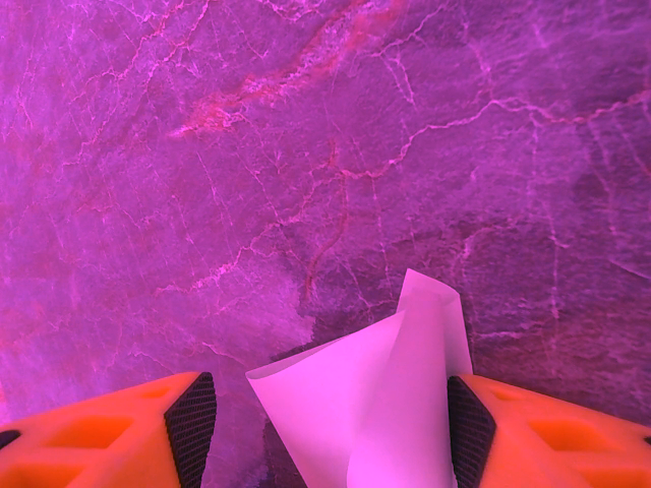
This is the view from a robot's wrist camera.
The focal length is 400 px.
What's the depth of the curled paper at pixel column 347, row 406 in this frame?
About 113 millimeters from the camera.

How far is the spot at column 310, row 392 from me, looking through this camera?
Estimated at 120 millimeters.

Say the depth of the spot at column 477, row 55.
The depth is 74 millimeters.

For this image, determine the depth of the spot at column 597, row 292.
Close to 71 millimeters.

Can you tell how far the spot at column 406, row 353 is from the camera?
Close to 96 millimeters.

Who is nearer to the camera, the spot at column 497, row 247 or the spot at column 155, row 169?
The spot at column 497, row 247 is closer.

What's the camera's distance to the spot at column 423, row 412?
I'd estimate 89 millimeters.

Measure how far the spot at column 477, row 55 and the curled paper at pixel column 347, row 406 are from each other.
approx 93 millimeters

